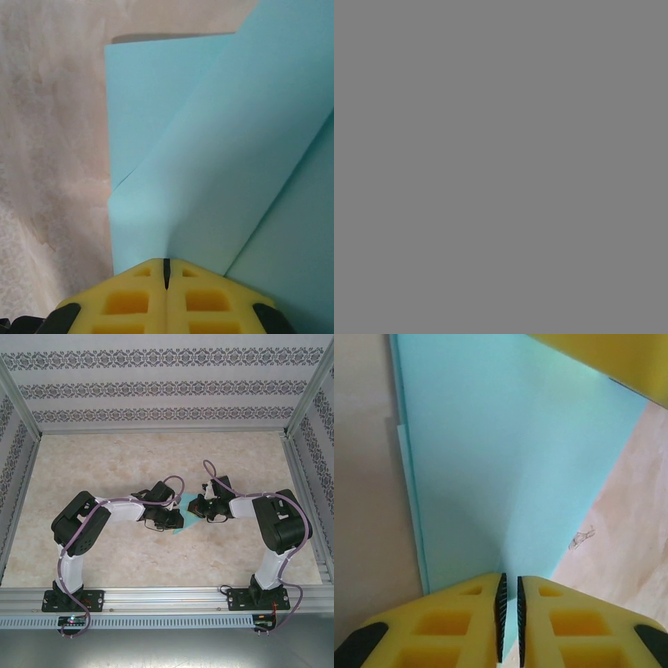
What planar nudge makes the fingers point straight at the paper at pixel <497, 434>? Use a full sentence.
In the plane normal to the approach direction, the tool must move to align with the paper at pixel <497, 434> by 0.4 cm left and 4.4 cm up.

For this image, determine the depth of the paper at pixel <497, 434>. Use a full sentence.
Along the camera's viewing axis, the paper at pixel <497, 434> is 8.2 cm out.

